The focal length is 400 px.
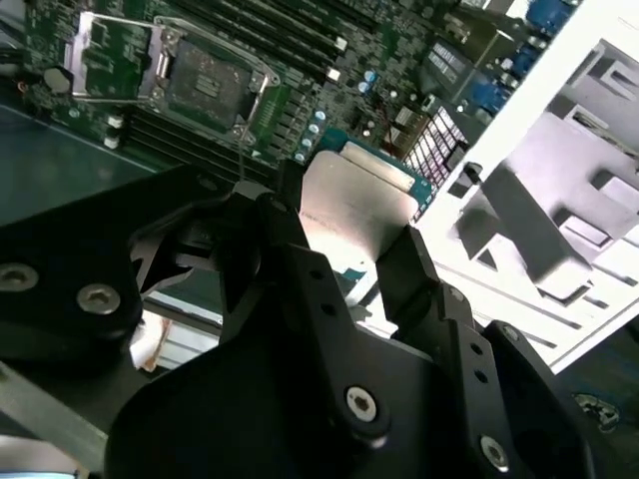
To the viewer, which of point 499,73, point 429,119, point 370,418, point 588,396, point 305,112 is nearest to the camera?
point 370,418

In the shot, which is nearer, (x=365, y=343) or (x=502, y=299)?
(x=365, y=343)

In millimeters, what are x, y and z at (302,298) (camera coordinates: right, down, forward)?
(-3, 13, 80)

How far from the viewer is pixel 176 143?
1.142 ft

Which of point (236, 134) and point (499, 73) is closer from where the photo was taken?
point (499, 73)

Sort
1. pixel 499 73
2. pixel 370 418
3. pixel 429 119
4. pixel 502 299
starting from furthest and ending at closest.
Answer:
1. pixel 502 299
2. pixel 429 119
3. pixel 499 73
4. pixel 370 418

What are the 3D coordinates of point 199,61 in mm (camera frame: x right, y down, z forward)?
(-93, -137, 308)

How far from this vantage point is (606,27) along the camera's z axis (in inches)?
6.07

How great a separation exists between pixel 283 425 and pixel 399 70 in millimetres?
300

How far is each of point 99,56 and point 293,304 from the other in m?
0.327

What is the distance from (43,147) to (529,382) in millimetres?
368

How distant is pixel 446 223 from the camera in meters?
0.207

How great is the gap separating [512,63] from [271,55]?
180 mm

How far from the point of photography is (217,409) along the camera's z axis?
0.201 feet

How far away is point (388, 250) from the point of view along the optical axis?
0.517 feet

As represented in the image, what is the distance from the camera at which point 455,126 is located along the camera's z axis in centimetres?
24.2

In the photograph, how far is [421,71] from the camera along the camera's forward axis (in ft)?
1.004

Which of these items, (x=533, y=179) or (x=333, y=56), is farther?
(x=533, y=179)

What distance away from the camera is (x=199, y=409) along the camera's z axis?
60 mm

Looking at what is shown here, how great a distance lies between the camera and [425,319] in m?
0.116

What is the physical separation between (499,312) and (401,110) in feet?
0.957

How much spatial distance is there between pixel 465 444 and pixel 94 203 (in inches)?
3.41

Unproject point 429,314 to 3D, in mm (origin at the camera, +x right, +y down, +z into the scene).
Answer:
(33, 23, 117)
